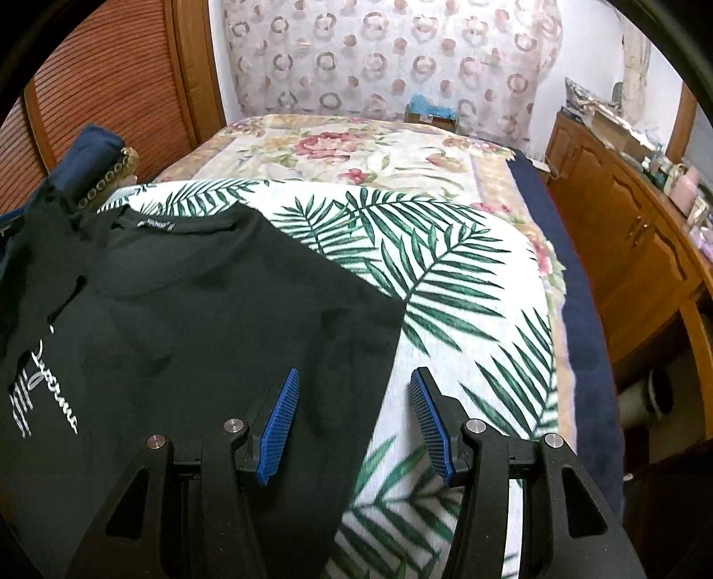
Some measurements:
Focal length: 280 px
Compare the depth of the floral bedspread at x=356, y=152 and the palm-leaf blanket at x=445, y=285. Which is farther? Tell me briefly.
The floral bedspread.
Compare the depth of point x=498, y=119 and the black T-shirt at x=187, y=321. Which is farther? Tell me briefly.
Point x=498, y=119.
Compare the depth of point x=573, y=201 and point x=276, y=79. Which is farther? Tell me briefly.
Point x=276, y=79.
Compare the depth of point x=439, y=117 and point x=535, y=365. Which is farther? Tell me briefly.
Point x=439, y=117.
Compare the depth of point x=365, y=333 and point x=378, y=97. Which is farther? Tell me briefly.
Point x=378, y=97.
